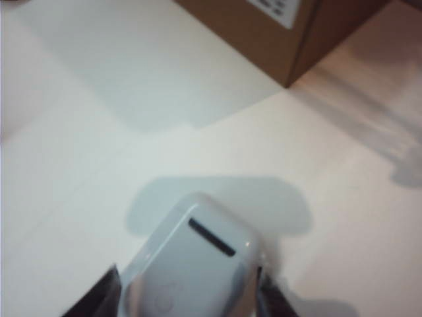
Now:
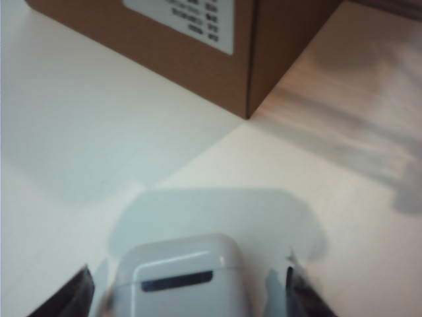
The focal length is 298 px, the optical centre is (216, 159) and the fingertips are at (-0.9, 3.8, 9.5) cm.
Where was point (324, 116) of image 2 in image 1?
[351, 97]
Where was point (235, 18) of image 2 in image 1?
[300, 0]
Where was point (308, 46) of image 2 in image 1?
[351, 36]
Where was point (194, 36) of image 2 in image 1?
[260, 7]
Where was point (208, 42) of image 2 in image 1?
[272, 15]
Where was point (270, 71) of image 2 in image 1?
[315, 50]
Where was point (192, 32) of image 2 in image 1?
[260, 4]
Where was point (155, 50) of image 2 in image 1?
[222, 14]
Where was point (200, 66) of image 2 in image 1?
[259, 34]
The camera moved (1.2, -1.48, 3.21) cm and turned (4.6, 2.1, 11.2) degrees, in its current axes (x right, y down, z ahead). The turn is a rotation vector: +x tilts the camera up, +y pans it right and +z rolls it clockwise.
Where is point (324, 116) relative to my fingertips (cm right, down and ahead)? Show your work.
Match in image 1: (351, 97)
Lens distortion: small
Corrected for the turn = (351, 97) rotated by (-4.6, -2.1, -11.2) degrees = (324, 99)
Disparity in y = 99 − 116 = -17 px
Pixels from centre = 99 − 159 = -60 px
Depth = (focal length × move down − pixels from centre × move ahead) / disparity = (298 × (-1.48) − (-60) × 3.21) / (-17) = (-441.04 − (-192.6)) / (-17) = -248.44 / (-17) = 14.6 cm
Right of the camera = (x − centre x) × depth / focal length = (324 − 216) × 14.6 / 298 = 5.3 cm
Down from the camera = (y − centre y) × depth / focal length = (116 − 159) × 14.6 / 298 = -2.1 cm
From the fingertips = (right, down, depth) − fingertips = (5.3, -2.1, 14.6) − (-0.9, 3.8, 9.5) = (6.2, -5.9, 5.1) cm
Between the fingers? no
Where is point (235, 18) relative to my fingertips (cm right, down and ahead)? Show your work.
Match in image 1: (300, 0)
Lens distortion: small
Corrected for the turn = (300, 0) rotated by (-4.6, -2.1, -11.2) degrees = (257, 19)
Disparity in x = 257 − 235 = 22 px
Pixels from centre = 257 − 216 = 41 px
Depth = (focal length × move right − pixels from centre × move ahead) / disparity = (298 × 1.2 − 41 × 3.21) / 22 = (357.6 − 131.61) / 22 = 225.99 / 22 = 10.3 cm
Right of the camera = (x − centre x) × depth / focal length = (235 − 216) × 10.3 / 298 = 0.7 cm
Down from the camera = (y − centre y) × depth / focal length = (18 − 159) × 10.3 / 298 = -4.9 cm
From the fingertips = (right, down, depth) − fingertips = (0.7, -4.9, 10.3) − (-0.9, 3.8, 9.5) = (1.6, -8.7, 0.8) cm
Between the fingers? no
